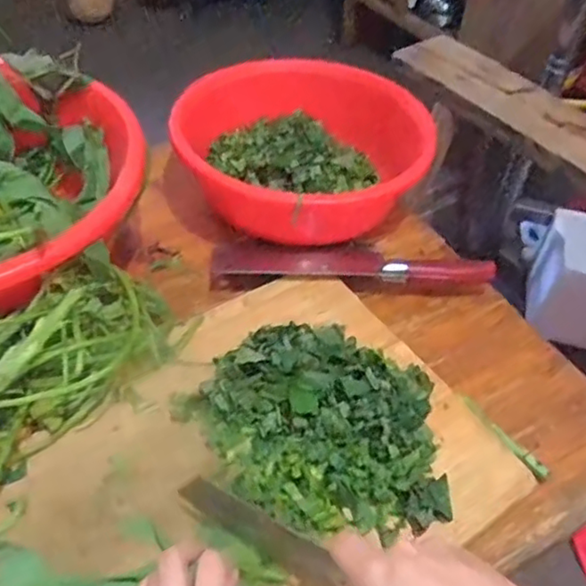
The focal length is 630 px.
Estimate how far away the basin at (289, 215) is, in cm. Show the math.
Edge pixels: (170, 141), (436, 141)
Physical size ≈ 33.5 cm
Apparent size = 436 − 170 = 266 px
Depth = focal length × physical size / apparent size = 630 × 33.5 / 266 = 79.3 cm
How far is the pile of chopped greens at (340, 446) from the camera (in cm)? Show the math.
Edge pixels: (209, 440), (434, 440)
Physical size ≈ 19.0 cm
Apparent size = 434 − 209 = 225 px
Depth = focal length × physical size / apparent size = 630 × 19.0 / 225 = 53.2 cm
